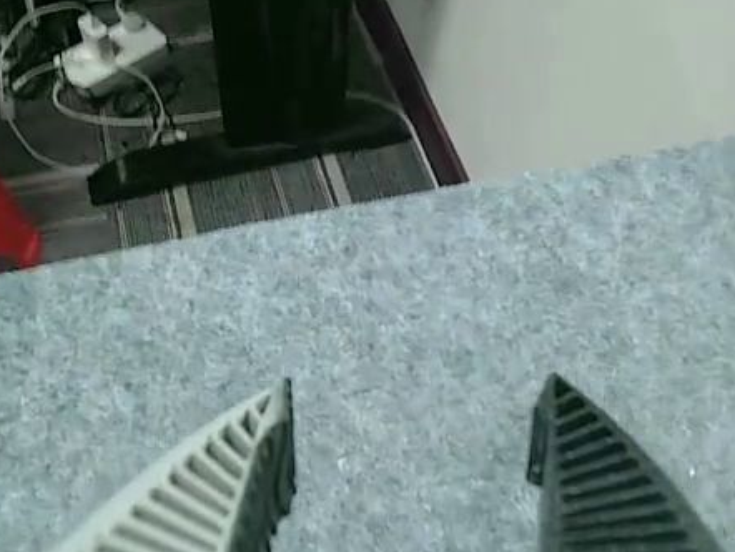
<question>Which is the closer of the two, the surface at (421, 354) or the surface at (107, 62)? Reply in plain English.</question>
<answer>Should be the surface at (421, 354).</answer>
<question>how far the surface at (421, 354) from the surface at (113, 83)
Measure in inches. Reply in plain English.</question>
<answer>Around 45.1 in.</answer>
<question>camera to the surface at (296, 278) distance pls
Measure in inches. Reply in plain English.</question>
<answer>I'd estimate 12.2 in.</answer>
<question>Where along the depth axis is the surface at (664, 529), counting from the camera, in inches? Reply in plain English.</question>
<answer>I'd estimate 3.4 in.</answer>
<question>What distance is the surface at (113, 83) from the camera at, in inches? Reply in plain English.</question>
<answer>I'd say 50.8 in.</answer>
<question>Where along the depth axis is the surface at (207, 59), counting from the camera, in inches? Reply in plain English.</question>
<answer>That's 53.3 in.</answer>
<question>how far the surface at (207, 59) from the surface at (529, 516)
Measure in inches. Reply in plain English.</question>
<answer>Close to 48.1 in.</answer>
